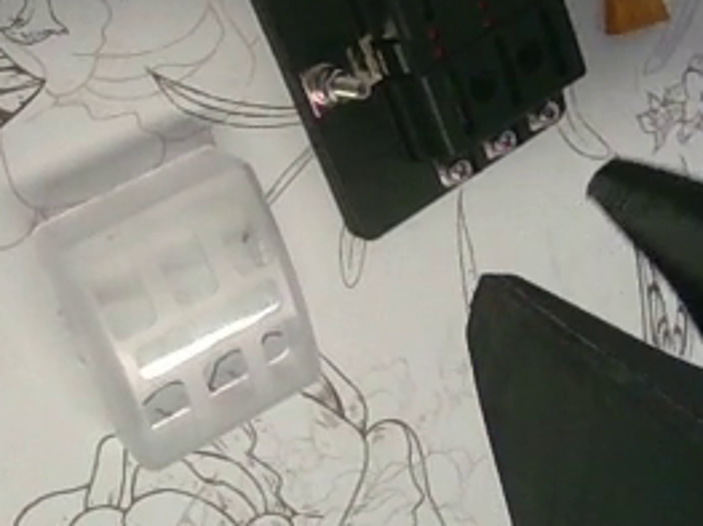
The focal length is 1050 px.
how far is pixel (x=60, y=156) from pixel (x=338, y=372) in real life 0.096 metres.
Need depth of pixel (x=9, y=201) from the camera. 0.221 metres.
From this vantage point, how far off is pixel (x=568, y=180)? 0.303 metres.
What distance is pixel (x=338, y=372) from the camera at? 0.278 metres.
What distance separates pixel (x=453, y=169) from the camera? 0.268 metres.
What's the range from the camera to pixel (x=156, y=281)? 0.219 metres.
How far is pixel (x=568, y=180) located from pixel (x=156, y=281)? 0.133 metres.
